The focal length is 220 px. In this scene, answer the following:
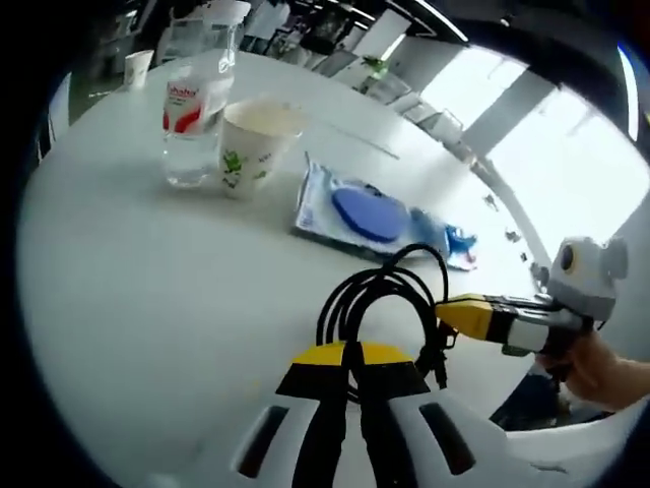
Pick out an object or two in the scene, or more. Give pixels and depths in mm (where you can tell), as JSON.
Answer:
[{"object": "blue packet", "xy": [452, 242], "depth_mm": 349}, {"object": "black cable", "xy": [378, 295]}, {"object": "white bench", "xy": [152, 305]}, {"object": "blue disc", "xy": [366, 211], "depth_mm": 270}, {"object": "paper cup", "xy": [255, 142], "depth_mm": 142}, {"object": "clear water bottle", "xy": [198, 112]}]

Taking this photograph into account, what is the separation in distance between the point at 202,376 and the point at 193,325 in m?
0.037

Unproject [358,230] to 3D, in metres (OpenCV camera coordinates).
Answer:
(0.015, -0.023, 0.248)

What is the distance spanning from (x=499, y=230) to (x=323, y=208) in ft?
2.880

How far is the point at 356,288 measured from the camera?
0.483 ft

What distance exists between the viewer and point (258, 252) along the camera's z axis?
179 mm

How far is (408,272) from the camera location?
0.175 meters

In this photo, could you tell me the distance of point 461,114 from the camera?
256.5 cm

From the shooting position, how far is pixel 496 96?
1.969m

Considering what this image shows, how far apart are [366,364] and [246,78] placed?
0.622m

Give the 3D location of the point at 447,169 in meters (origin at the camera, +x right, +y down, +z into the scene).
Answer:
(0.411, -0.327, 0.755)

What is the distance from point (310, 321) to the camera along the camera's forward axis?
0.170m

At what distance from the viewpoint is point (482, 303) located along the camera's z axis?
14.0 cm

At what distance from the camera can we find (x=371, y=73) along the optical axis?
8.076 ft

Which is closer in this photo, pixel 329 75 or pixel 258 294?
pixel 258 294

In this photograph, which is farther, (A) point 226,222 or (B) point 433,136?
(B) point 433,136

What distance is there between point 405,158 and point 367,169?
0.738 ft

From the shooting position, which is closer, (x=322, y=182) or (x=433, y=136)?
(x=322, y=182)
